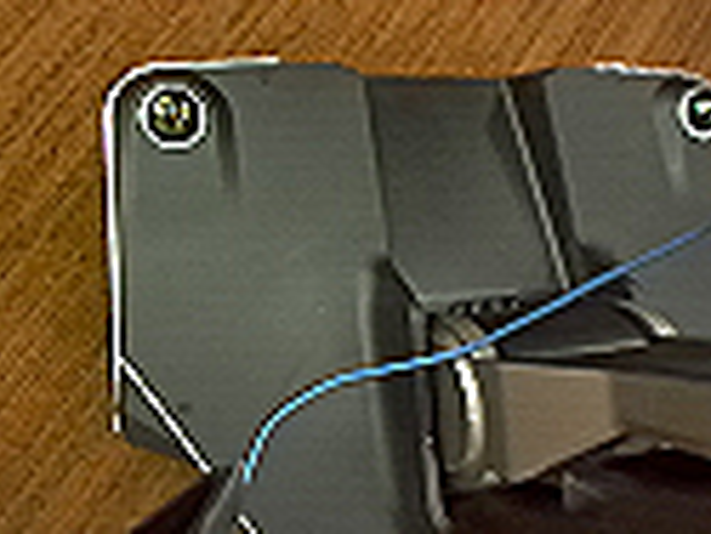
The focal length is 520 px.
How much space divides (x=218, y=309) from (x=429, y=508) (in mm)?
219

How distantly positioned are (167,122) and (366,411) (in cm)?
28.7

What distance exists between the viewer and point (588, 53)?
89.7 centimetres

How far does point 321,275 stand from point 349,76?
18.9 cm

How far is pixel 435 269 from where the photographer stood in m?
0.500

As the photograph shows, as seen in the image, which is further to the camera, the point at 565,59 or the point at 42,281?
the point at 565,59

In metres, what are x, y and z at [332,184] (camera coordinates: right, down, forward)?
(-0.020, -0.072, 0.449)

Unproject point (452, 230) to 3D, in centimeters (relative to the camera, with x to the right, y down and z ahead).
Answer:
(9.3, -3.6, 51.4)

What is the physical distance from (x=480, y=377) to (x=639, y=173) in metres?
0.328

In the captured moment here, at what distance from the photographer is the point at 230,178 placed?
428mm

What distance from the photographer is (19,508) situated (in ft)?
2.034

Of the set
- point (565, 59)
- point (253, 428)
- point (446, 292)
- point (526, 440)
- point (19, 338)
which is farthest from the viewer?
point (565, 59)

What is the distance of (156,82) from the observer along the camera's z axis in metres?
0.418

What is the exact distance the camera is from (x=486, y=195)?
1.729ft

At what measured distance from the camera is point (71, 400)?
25.30 inches

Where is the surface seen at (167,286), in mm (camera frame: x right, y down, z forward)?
(-150, 16, 403)

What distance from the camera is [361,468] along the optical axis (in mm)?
400

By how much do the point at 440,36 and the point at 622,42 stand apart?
338 mm

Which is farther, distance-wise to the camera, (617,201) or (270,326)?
(617,201)

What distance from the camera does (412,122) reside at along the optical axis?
0.531 metres

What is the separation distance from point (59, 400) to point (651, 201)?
2.395 ft

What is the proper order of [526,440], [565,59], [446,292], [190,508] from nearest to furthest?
[190,508] → [526,440] → [446,292] → [565,59]

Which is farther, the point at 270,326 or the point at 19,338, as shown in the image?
the point at 19,338
